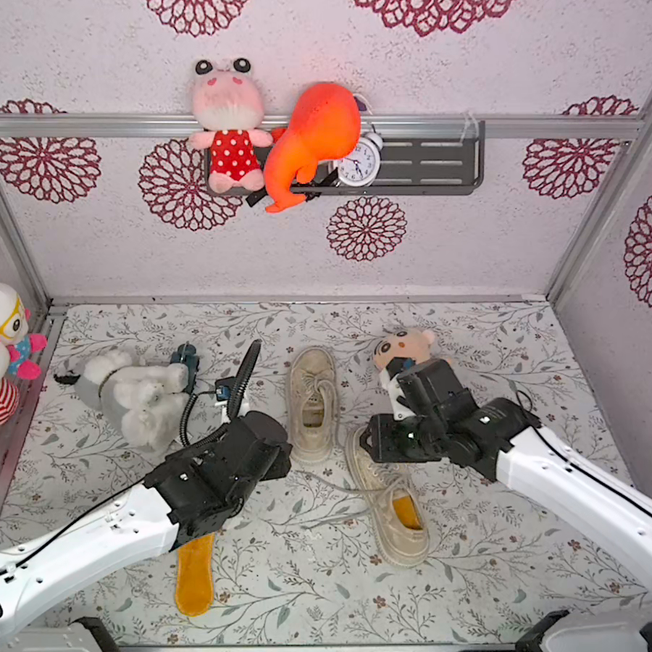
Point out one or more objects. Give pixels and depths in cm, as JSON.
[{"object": "orange plush toy", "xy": [323, 126], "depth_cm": 84.3}, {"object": "teal handheld device", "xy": [185, 354], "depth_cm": 102.3}, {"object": "pink frog plush red dress", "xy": [230, 101], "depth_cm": 83.5}, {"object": "white alarm clock", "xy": [361, 168], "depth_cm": 91.9}]
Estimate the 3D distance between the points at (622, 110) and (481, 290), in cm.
44.9
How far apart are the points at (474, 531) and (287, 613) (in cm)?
33.9
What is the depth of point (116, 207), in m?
1.10
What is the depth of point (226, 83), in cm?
83.7
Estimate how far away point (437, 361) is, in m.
0.64
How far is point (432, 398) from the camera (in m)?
0.64
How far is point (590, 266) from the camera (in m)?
1.16
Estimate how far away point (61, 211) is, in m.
1.10
